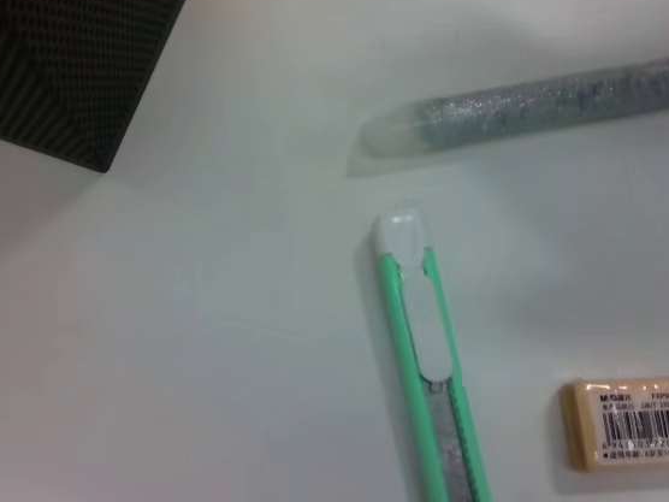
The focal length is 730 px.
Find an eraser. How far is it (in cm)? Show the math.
Pixel: (631, 419)
Endpoints: (626, 379), (629, 467)
Span in the image = √((629 − 626)² + (467 − 379)²) = 88 px
True span ≈ 2.2 cm
Depth = focal length × true span ÷ span in the image = 730 × 2.2 ÷ 88 = 18.3 cm
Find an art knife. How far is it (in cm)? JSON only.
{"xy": [428, 358], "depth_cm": 20.0}
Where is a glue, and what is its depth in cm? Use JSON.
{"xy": [537, 110], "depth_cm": 21.3}
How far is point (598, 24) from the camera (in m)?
0.235
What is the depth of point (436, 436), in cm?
19.2
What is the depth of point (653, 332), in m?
0.205
